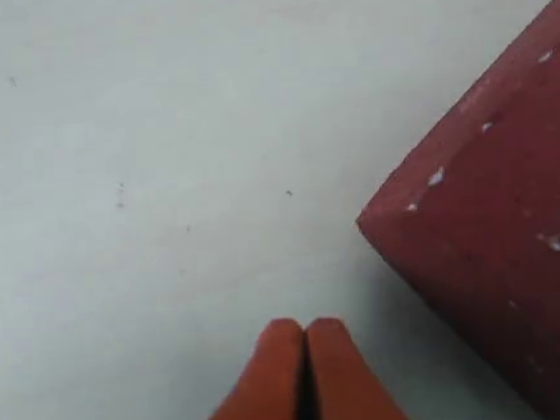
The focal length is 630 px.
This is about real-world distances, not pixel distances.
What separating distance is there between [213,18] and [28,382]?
0.11m

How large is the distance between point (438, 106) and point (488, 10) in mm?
37

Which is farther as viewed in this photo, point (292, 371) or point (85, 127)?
point (85, 127)

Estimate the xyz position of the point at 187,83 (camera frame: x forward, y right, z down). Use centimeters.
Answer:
(17.7, -2.6, -3.5)

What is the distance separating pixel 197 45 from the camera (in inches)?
7.04

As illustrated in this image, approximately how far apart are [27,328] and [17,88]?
63mm

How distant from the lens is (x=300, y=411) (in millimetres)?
94

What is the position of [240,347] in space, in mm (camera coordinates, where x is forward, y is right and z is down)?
(172, -11, 37)

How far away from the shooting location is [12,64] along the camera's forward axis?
0.17 metres

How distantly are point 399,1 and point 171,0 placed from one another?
0.07 m

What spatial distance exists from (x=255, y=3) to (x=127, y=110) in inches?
1.92

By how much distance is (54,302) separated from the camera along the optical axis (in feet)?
0.55

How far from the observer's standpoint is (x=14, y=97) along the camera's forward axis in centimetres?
17.0

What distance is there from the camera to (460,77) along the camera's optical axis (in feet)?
0.64

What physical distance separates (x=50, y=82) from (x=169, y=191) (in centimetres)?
4.3

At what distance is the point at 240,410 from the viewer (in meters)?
0.09

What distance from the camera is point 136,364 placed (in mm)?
168

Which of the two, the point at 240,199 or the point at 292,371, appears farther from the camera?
the point at 240,199

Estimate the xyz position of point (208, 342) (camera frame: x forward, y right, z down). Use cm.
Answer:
(17.1, -1.9, 3.6)

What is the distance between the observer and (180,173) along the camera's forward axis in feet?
0.57
